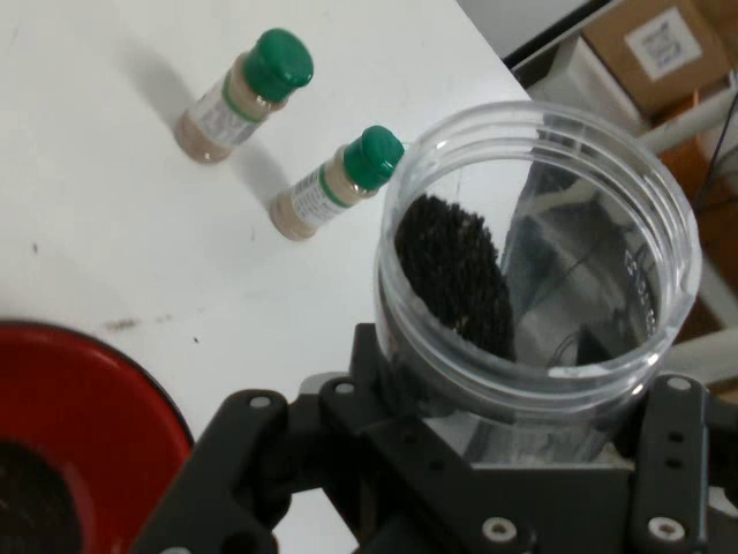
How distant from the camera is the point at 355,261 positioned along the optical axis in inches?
20.58

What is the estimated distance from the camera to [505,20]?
2.987 ft

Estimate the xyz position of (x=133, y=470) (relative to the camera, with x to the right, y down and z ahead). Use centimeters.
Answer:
(-10.8, 8.8, 32.0)

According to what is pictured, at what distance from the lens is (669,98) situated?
1.291 metres

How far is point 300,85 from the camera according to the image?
0.402 meters

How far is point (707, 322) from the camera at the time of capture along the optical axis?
4.433 feet

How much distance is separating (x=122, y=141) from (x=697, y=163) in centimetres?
102.7

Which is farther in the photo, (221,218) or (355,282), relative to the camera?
(355,282)

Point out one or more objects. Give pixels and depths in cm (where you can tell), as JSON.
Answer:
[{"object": "bowl", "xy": [104, 391], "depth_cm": 31.2}, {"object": "jar", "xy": [543, 248]}]

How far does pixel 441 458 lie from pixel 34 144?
0.349 meters

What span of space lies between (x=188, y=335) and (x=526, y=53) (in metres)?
0.693

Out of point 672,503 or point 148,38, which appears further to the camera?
point 148,38

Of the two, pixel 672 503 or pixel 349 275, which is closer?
pixel 672 503

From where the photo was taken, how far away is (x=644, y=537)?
95mm

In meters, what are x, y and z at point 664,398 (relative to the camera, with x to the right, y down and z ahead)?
(0.056, 0.024, 0.135)

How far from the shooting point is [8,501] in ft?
1.005

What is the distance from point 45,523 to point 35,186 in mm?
173

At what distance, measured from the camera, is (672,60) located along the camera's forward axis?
48.96 inches
